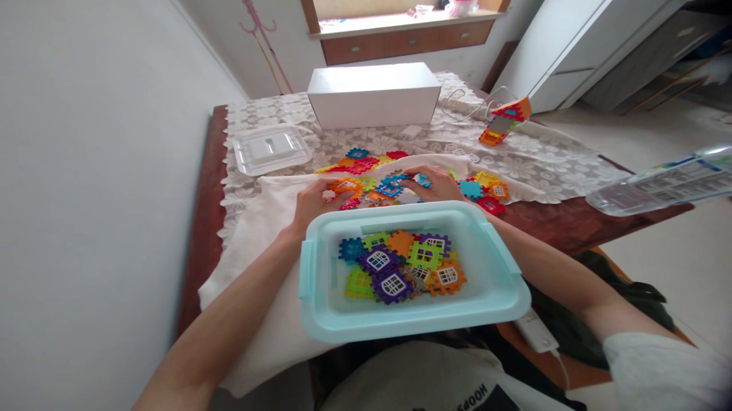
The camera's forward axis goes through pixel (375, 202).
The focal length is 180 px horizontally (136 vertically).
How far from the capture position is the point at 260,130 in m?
0.570

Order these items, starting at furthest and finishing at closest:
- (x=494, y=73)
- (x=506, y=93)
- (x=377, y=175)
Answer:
(x=494, y=73)
(x=506, y=93)
(x=377, y=175)

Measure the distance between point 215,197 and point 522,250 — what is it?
64.1cm

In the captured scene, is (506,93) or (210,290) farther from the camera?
(506,93)

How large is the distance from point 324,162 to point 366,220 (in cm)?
29.1

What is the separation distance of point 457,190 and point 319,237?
0.803 ft

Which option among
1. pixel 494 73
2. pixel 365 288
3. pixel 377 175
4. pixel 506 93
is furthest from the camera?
pixel 494 73

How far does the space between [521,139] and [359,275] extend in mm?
647

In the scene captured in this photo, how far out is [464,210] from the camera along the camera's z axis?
256 millimetres

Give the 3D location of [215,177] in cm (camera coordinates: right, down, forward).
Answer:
(-41.7, -8.7, 47.1)

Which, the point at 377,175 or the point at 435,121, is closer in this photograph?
the point at 377,175

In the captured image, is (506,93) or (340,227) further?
(506,93)

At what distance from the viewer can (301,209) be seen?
308mm

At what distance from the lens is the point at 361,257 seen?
0.986 feet

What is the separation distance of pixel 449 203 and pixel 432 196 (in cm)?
6.3

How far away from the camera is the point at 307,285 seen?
0.634 feet

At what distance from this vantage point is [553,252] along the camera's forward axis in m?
0.275

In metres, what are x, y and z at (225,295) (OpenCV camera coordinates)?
(-0.203, 0.167, 0.244)

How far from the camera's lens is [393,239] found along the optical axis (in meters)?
0.316

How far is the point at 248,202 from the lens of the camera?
39.6 cm

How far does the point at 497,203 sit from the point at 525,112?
284 mm

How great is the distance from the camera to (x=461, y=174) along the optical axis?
1.419ft

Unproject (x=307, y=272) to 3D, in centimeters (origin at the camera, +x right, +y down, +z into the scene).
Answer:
(-7.5, 10.4, 20.1)
